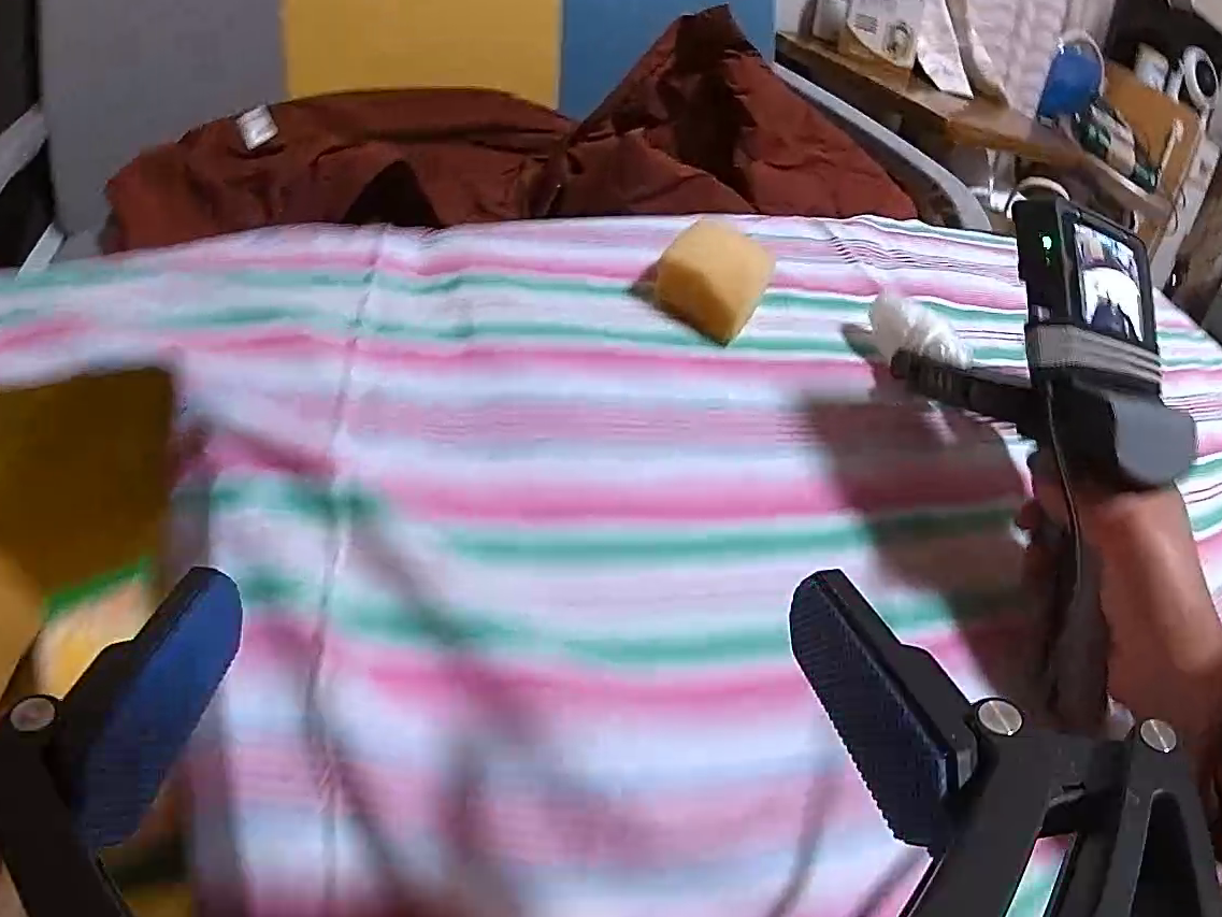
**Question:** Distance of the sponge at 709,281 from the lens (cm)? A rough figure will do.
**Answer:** about 35 cm

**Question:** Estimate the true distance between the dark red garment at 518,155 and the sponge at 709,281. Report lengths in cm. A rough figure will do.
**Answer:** about 57 cm

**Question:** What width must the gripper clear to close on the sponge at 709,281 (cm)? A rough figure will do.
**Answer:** about 6 cm

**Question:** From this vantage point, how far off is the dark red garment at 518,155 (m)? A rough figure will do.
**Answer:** about 0.85 m

